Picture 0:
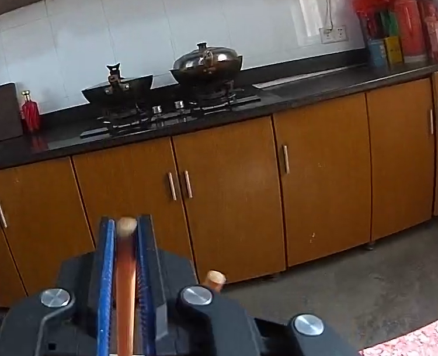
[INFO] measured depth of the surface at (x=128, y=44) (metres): 1.7
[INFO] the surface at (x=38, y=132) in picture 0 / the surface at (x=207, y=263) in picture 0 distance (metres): 1.0
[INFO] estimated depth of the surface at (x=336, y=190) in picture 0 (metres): 1.4
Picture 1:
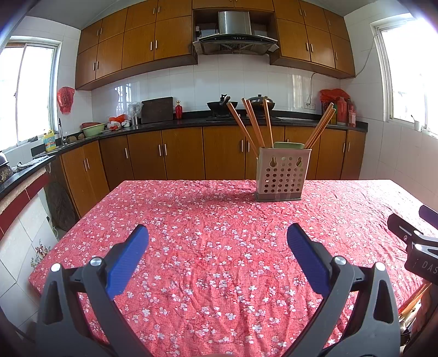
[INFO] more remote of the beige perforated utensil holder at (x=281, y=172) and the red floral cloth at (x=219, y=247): beige perforated utensil holder
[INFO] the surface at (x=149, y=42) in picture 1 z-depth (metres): 1.2
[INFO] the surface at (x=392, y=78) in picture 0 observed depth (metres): 1.3
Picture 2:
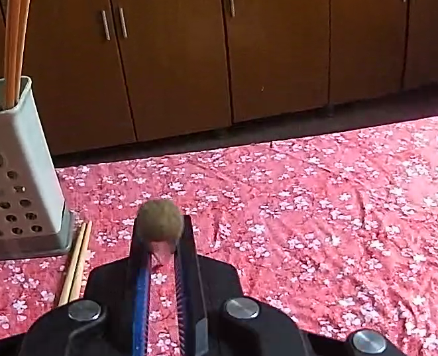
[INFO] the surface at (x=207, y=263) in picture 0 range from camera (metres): 1.5
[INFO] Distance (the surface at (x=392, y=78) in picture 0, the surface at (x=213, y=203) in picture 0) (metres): 0.9
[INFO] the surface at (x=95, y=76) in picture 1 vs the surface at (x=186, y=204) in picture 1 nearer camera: surface at (x=186, y=204) in picture 1
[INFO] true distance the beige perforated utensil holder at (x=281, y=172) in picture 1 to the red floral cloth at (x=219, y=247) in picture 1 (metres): 0.2
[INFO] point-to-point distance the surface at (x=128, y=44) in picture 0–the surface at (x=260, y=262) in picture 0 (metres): 1.2
